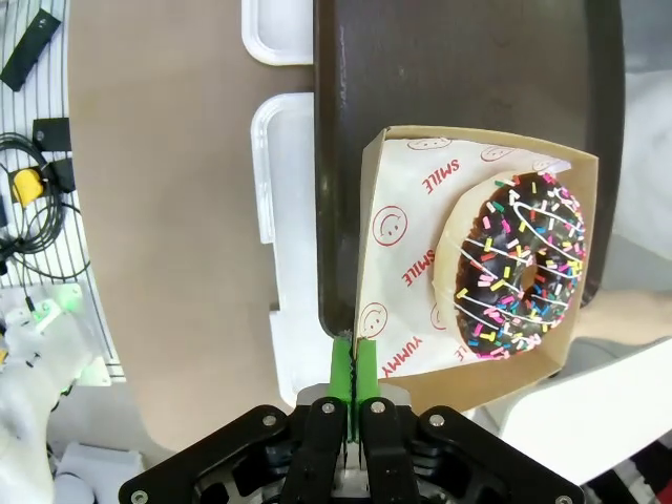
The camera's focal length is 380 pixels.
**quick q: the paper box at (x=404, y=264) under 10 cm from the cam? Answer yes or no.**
no

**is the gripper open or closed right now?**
the gripper looks closed, with its fingertips together.

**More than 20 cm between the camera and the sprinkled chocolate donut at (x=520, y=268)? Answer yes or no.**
no

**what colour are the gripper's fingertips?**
the fingertips are bright green.

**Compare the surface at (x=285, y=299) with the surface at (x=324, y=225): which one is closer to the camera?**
the surface at (x=324, y=225)

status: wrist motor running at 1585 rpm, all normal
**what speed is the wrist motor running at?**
1585 rpm

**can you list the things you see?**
there's a sprinkled donut in a cardboard box with printed paper, a dark tray, white plastic containers, a brown table, some black cables and part of a white robot arm.

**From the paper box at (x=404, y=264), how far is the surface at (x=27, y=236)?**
72.8 cm

